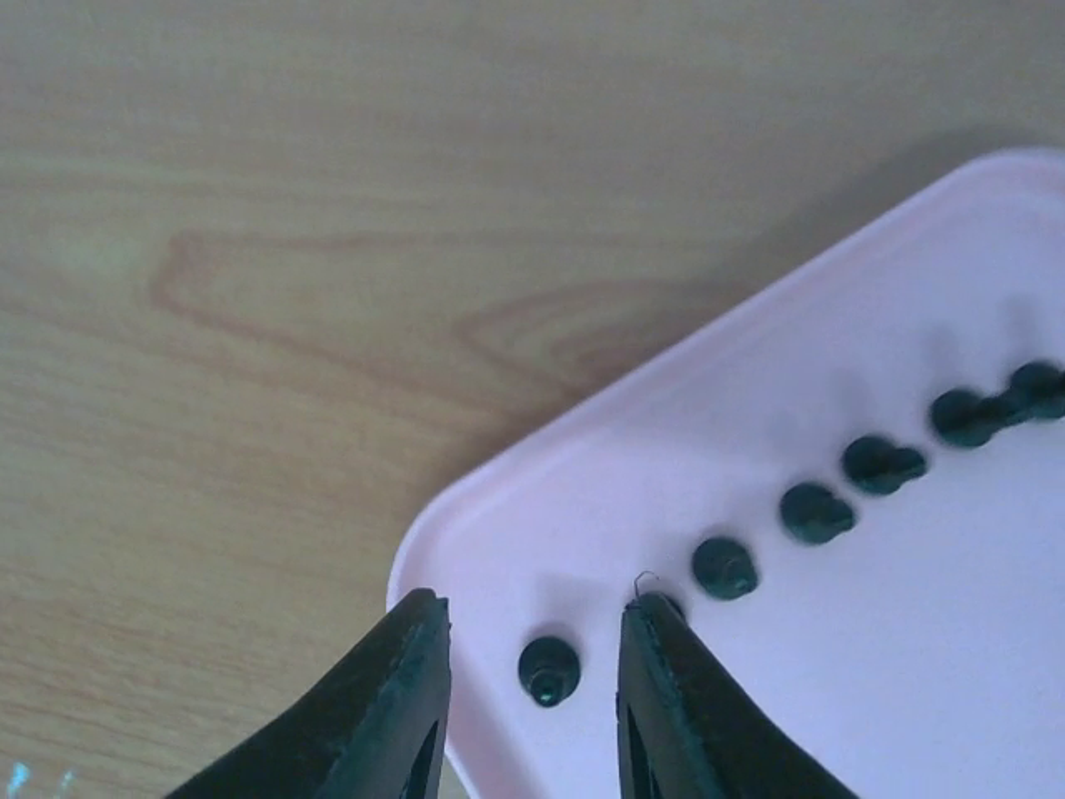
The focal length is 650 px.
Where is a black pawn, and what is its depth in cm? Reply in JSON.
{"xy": [877, 466], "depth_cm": 16.1}
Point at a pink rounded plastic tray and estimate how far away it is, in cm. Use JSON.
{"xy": [901, 645], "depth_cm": 16.3}
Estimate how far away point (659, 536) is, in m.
0.17
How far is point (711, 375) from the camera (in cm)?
17.3
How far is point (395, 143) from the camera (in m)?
0.19
